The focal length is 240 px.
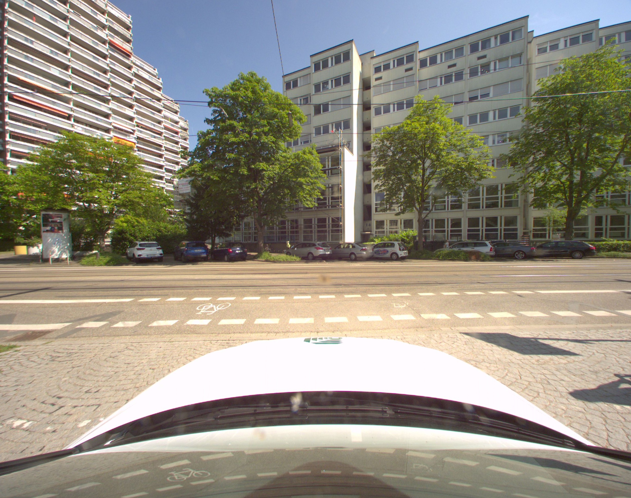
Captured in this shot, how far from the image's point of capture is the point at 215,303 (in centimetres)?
615

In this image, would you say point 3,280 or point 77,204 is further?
point 77,204

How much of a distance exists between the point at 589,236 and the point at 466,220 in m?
13.3

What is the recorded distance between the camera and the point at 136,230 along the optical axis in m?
24.6

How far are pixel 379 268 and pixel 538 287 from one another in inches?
247

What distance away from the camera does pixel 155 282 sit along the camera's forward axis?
355 inches

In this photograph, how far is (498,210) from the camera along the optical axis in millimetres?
27401

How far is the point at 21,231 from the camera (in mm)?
31356

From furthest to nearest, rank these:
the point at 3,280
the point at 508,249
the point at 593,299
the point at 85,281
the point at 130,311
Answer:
the point at 508,249 → the point at 3,280 → the point at 85,281 → the point at 593,299 → the point at 130,311

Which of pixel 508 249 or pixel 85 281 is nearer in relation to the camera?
pixel 85 281

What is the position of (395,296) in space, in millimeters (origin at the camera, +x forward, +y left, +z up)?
(6524, -2082, -1325)

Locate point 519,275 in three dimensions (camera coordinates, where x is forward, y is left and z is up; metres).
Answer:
(9.71, -8.22, -1.15)

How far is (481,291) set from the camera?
6.92 meters

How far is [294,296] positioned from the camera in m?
6.77

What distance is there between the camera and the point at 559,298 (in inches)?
241

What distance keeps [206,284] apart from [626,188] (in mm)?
15497

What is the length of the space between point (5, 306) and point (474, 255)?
22.4 meters

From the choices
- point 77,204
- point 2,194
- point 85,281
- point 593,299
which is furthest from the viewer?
point 2,194

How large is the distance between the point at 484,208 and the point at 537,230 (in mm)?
9982

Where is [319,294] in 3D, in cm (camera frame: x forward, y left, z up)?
(688, 1, -135)

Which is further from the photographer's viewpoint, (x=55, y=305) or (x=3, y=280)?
(x=3, y=280)

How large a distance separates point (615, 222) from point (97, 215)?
58268 millimetres

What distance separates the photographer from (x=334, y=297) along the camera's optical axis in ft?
21.3
